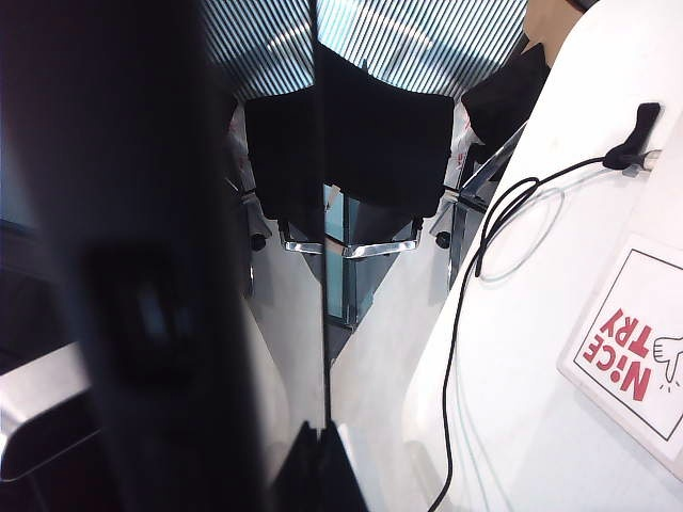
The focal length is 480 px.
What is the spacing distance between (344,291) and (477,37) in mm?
1601

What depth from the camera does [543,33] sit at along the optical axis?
1.614 meters

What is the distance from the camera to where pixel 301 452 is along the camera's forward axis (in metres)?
0.087

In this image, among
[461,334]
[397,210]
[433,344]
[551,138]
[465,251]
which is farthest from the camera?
[465,251]

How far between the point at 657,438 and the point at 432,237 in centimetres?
196.1

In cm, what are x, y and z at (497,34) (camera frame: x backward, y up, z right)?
(-192.5, 86.7, 59.2)

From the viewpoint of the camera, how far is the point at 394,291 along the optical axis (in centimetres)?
247.5

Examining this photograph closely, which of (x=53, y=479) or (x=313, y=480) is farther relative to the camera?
(x=53, y=479)

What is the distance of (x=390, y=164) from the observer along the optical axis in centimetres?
151.2

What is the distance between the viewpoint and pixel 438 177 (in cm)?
156.6

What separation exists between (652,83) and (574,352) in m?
0.196

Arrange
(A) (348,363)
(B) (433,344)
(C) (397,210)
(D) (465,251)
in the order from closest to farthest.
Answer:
(B) (433,344) → (C) (397,210) → (D) (465,251) → (A) (348,363)

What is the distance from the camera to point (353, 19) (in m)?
1.922

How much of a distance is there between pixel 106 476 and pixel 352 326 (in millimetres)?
2853

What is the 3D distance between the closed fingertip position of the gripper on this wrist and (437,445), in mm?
398

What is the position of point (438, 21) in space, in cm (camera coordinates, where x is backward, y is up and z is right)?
(-192.0, 91.6, 35.5)

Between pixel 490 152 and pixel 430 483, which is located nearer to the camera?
pixel 430 483

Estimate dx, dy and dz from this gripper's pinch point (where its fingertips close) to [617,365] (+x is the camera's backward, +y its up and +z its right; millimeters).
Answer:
(-175, -24, 159)

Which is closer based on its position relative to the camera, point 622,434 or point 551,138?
point 622,434

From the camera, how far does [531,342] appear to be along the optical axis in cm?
37.3

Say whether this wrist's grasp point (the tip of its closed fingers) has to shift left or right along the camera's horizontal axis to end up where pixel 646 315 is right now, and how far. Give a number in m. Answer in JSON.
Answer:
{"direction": "right", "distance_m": 0.169}

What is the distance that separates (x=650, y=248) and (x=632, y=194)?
0.214 feet

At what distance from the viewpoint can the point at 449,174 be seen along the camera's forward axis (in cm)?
182.3

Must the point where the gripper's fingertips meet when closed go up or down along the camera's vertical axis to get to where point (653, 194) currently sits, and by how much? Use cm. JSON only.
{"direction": "up", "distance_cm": 7.2}

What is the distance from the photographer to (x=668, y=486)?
0.242 meters

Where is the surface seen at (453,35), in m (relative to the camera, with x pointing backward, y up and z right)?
(-1.939, 0.870, 0.418)

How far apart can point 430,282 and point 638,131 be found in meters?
1.759
